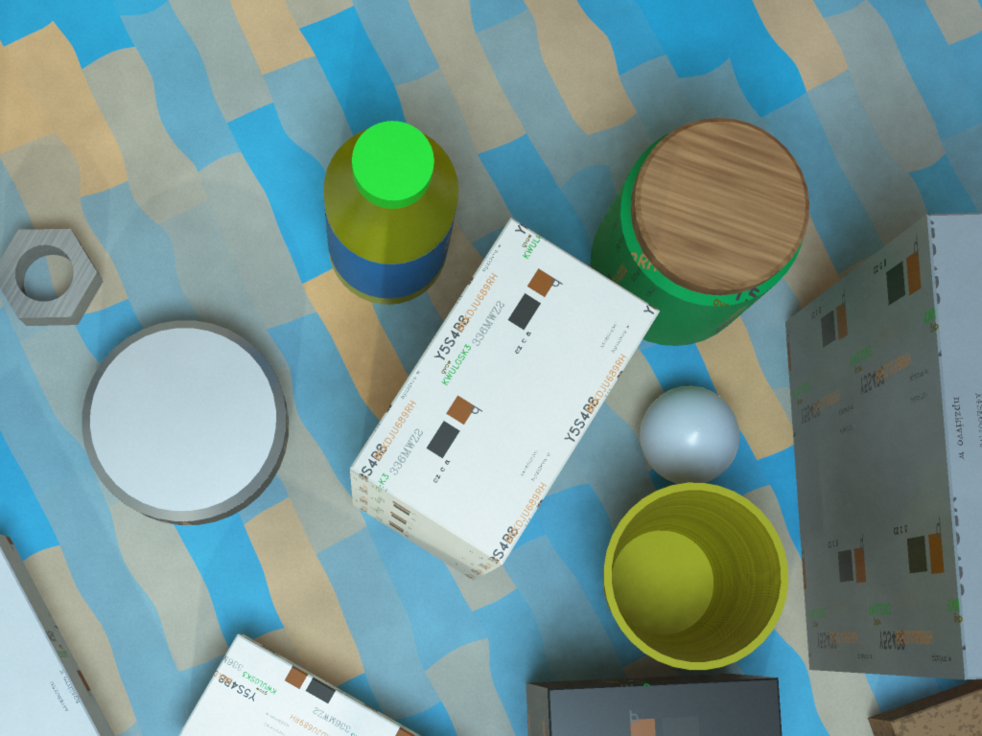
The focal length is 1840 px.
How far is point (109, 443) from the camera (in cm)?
76.2
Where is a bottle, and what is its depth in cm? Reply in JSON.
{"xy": [389, 212], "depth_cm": 69.0}
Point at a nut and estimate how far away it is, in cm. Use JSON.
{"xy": [37, 248], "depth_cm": 79.1}
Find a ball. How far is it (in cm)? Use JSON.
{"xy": [689, 435], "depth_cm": 77.2}
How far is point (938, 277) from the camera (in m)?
0.613
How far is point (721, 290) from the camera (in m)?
0.702
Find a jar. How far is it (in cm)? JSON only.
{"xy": [704, 226], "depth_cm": 70.2}
